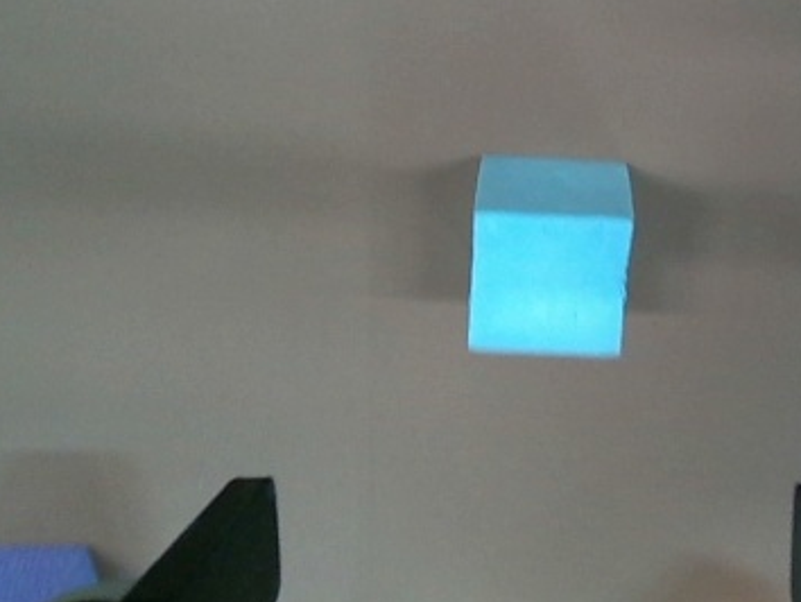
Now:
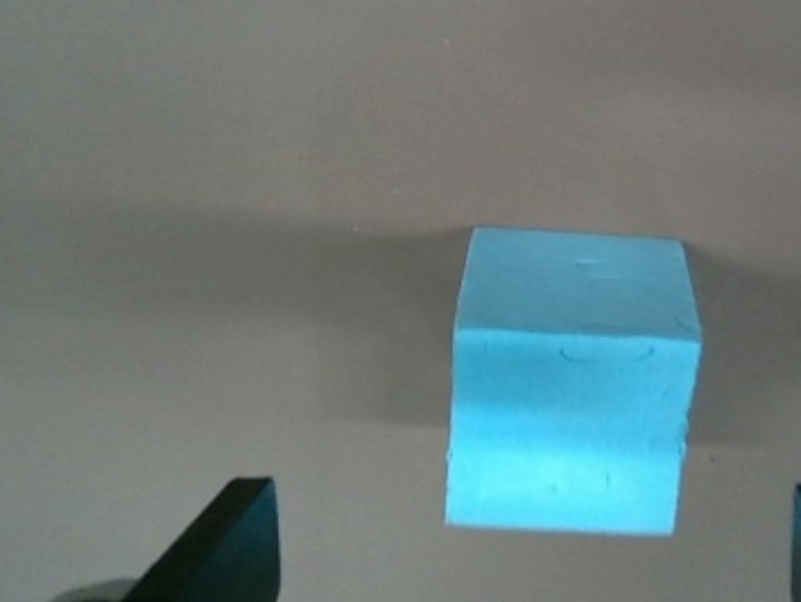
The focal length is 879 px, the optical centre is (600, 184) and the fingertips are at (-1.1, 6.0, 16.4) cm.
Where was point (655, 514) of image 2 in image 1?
[607, 341]
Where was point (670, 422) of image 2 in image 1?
[616, 277]
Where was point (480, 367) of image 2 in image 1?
[489, 241]
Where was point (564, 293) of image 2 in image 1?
[544, 194]
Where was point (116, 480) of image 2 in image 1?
[220, 343]
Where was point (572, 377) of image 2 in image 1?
[550, 247]
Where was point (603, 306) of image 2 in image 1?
[570, 200]
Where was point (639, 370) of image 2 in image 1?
[594, 241]
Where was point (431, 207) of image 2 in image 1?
[451, 141]
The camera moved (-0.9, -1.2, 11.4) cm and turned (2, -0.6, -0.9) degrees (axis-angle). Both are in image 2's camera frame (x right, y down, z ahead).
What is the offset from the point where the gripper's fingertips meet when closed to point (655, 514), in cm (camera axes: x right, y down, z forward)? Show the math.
In image 1: (607, 341)
Lens distortion: small
With the camera's turn undone = (607, 341) rotated by (-2, 0.6, 0.9) degrees = (614, 373)
Parallax in y = 373 - 514 = -141 px
Pixels from centre = 373 - 184 = 189 px
Depth = (focal length * move down - pixels from centre * move ahead) / parallax = (879 * (-1.2) - 189 * 11.4) / (-141) = (-1054.8 - 2154.6) / (-141) = -3209.4 / (-141) = 22.8 cm
Right of the camera = (x - centre x) * depth / focal length = (655 - 600) * 22.8 / 879 = 1.4 cm
Down from the camera = (y - centre y) * depth / focal length = (514 - 184) * 22.8 / 879 = 8.6 cm
From the fingertips = (right, down, depth) - fingertips = (1.4, 8.6, 22.8) - (-1.1, 6.0, 16.4) = (2.5, 2.6, 6.4) cm
Between the fingers? no
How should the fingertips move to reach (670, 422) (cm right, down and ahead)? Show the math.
In image 1: (616, 277)
Lens distortion: small
With the camera's turn undone = (616, 277) rotated by (-2, 0.6, 0.9) degrees = (624, 308)
Parallax in y = 308 - 422 = -114 px
Pixels from centre = 308 - 184 = 124 px
Depth = (focal length * move down - pixels from centre * move ahead) / parallax = (879 * (-1.2) - 124 * 11.4) / (-114) = (-1054.8 - 1413.6) / (-114) = -2468.4 / (-114) = 21.7 cm
Right of the camera = (x - centre x) * depth / focal length = (670 - 600) * 21.7 / 879 = 1.7 cm
Down from the camera = (y - centre y) * depth / focal length = (422 - 184) * 21.7 / 879 = 5.9 cm
From the fingertips = (right, down, depth) - fingertips = (1.7, 5.9, 21.7) - (-1.1, 6.0, 16.4) = (2.8, -0.1, 5.3) cm
Between the fingers? no
